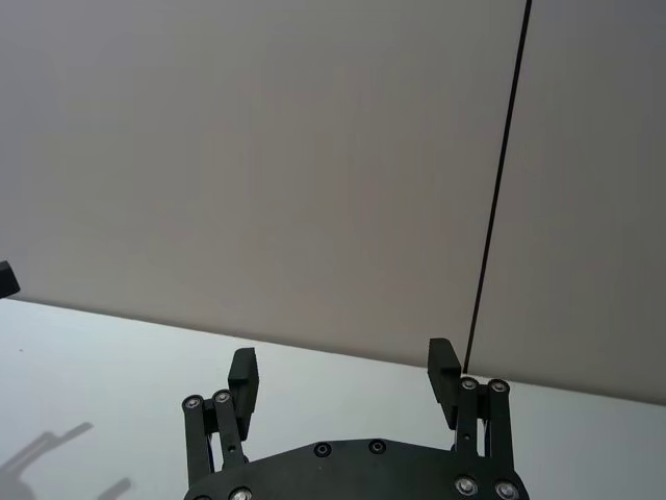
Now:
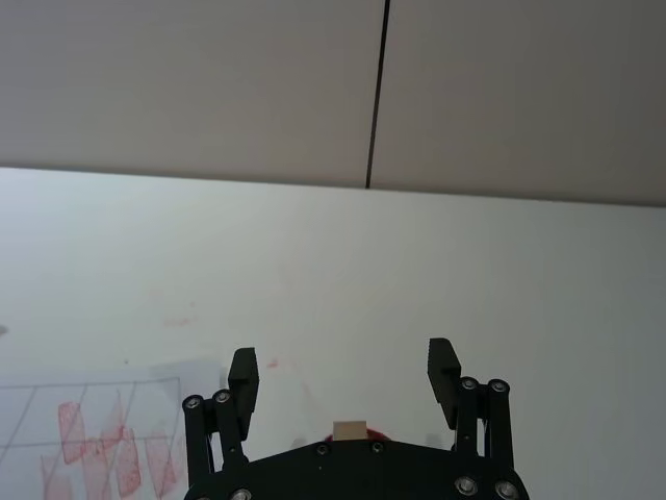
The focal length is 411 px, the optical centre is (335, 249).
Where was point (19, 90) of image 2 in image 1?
[173, 257]
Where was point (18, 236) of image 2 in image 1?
[146, 384]
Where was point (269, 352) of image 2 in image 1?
out of view
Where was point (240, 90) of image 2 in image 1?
[351, 274]
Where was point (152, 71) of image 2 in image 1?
[280, 252]
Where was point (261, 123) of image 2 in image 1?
[364, 302]
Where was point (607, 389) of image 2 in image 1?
out of view
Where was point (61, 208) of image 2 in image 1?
[184, 361]
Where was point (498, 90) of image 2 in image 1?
[594, 294]
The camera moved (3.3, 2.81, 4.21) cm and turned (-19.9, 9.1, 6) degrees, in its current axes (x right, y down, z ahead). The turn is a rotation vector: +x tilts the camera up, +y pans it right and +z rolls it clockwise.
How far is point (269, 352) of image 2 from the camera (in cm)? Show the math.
Same point in image 1: out of view, so can't triangulate
Depth by eye ≈ 30.5 cm
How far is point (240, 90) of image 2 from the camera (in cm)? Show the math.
Same point in image 1: (351, 274)
Lens distortion: small
With the camera's turn undone = (351, 274) rotated by (19.9, -9.1, -6) degrees = (279, 129)
Parallax in x = 279 - 240 = 39 px
Pixels from centre = 279 - 335 = -56 px
Depth = (focal length · move right - pixels from centre · move ahead) / parallax = (411 · 3.3 - (-56) · 4.21) / 39 = (1356.3 - (-235.76)) / 39 = 1592.06 / 39 = 40.8 cm
